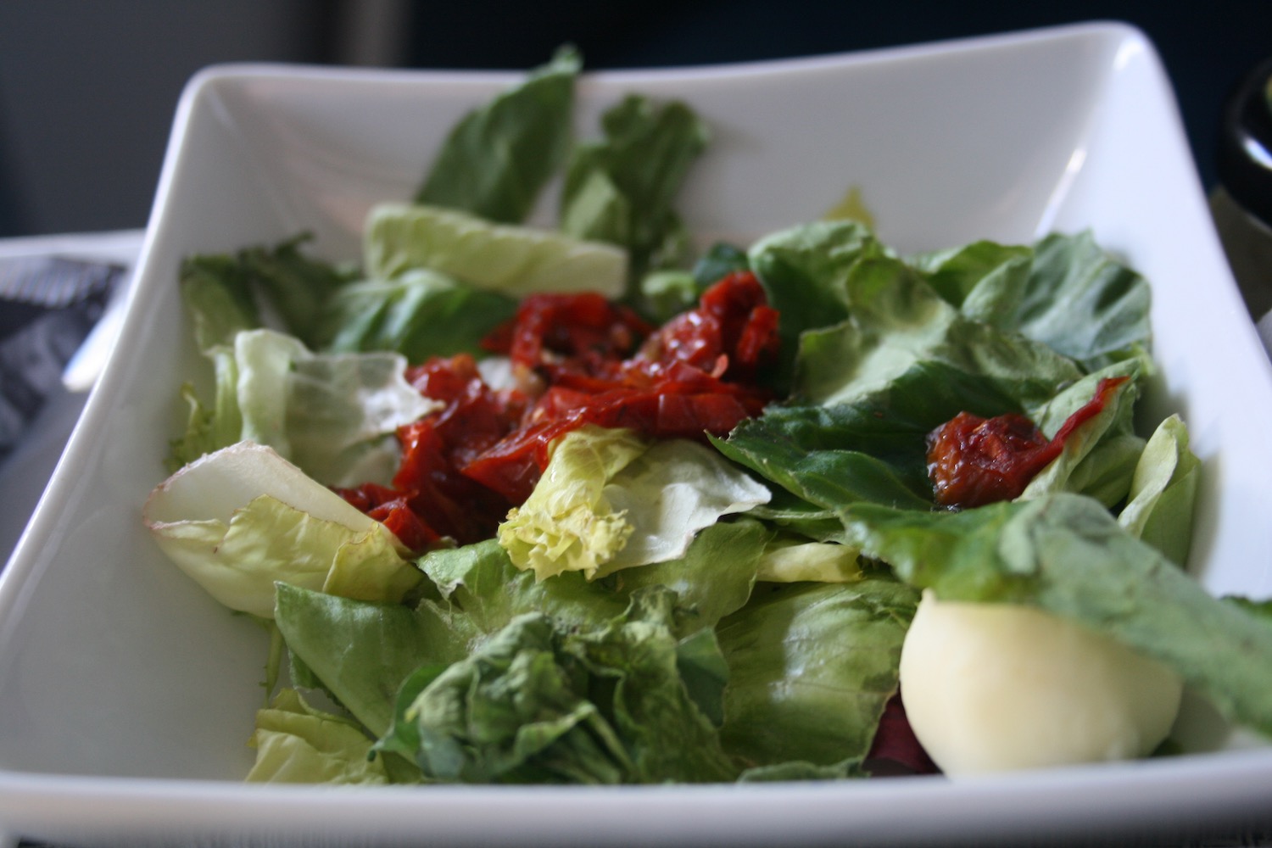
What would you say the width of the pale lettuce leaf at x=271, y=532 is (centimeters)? 1.8cm.
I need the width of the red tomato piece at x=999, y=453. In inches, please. 0.4in.
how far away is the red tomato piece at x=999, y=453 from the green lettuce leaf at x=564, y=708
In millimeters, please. 60mm.
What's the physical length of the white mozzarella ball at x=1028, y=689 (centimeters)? 2.7cm.
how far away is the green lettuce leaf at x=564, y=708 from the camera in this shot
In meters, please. 0.158m.
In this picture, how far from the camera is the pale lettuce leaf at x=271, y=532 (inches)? 7.2in.
